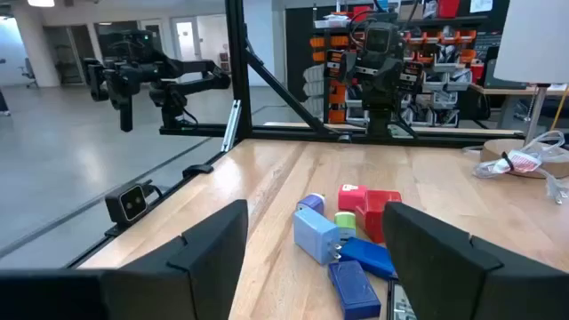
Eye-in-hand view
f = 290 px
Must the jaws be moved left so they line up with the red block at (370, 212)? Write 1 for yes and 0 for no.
0
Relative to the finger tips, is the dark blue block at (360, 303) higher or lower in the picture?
lower
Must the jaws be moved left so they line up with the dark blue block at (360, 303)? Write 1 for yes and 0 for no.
0
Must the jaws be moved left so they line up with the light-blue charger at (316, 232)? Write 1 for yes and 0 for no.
0
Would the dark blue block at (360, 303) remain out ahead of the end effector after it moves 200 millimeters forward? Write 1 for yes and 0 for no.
0
